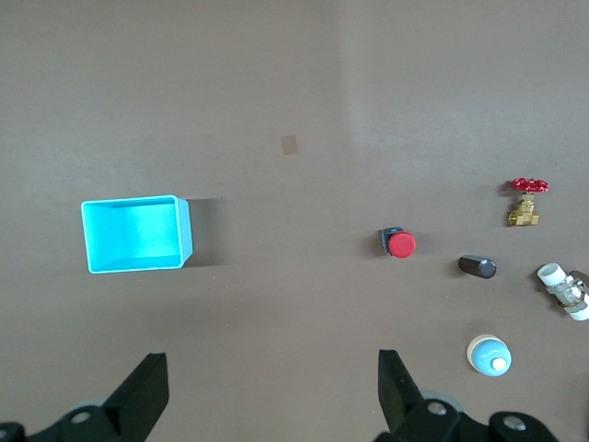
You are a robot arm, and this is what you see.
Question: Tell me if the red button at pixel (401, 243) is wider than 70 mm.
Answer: no

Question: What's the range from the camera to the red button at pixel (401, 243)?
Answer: It's about 509 mm away.

